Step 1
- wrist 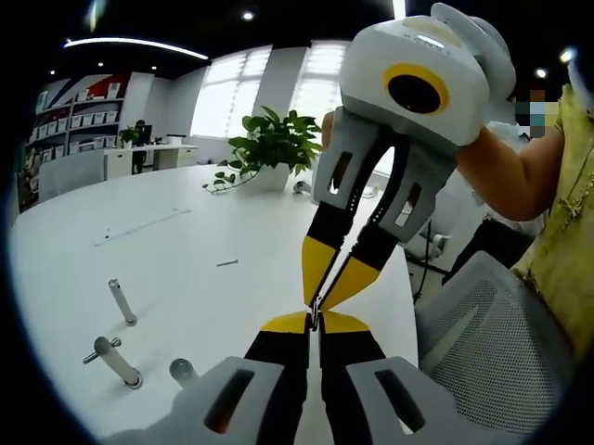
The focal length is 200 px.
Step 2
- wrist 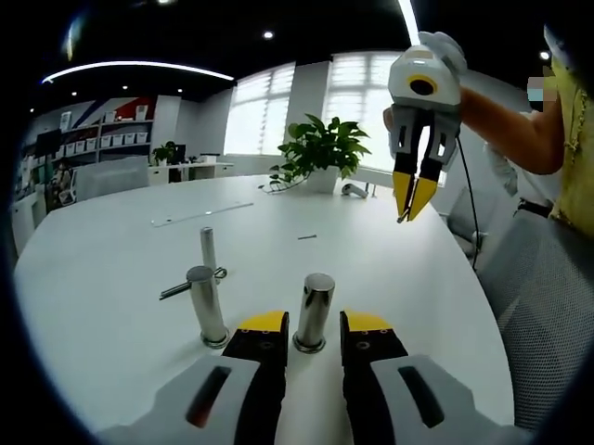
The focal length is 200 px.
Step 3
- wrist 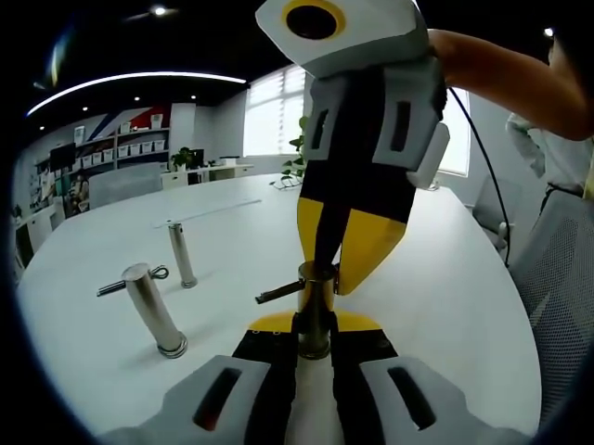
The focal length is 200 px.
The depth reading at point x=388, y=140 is 8 cm.
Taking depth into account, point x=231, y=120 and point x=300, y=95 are 226 cm apart.
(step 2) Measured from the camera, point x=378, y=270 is 27 cm away.
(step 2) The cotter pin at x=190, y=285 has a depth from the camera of 10 cm.
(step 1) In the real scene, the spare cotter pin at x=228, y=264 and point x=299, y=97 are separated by 271 cm, point to point.
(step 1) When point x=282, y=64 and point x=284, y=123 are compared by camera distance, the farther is point x=282, y=64.
